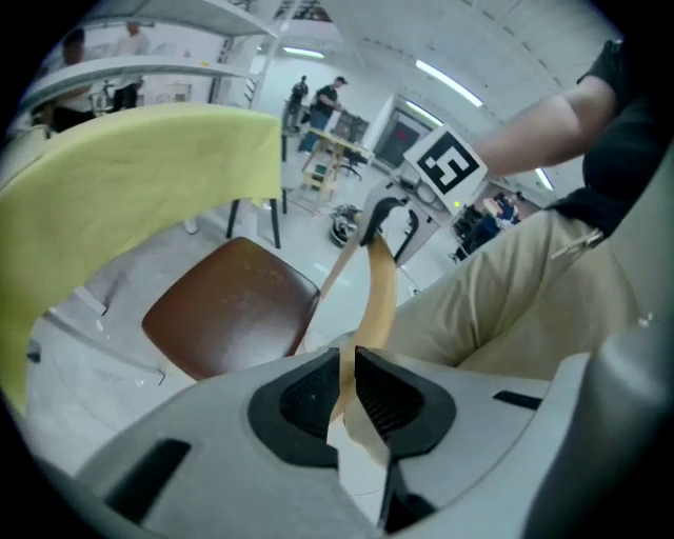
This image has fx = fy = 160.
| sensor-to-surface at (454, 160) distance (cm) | 13.1 |
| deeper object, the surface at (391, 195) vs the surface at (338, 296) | surface at (338, 296) |
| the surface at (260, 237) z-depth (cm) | 113.8 |
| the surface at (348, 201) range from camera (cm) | 208.1 |
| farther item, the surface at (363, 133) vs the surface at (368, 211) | surface at (363, 133) |
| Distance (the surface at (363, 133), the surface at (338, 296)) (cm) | 461.5 |
